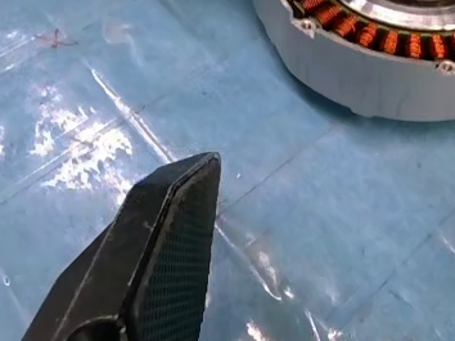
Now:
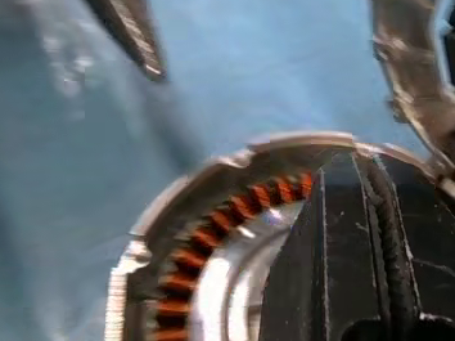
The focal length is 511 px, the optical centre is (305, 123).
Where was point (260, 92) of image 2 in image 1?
out of view
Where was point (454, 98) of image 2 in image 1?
out of view
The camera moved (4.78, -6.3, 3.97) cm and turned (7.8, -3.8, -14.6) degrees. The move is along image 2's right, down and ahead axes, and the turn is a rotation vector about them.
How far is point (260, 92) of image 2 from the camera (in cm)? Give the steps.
Match in image 1: out of view, so can't triangulate
Depth ≈ 18.7 cm
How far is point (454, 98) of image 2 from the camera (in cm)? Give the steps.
Match in image 1: out of view, so can't triangulate
Depth ≈ 11.3 cm
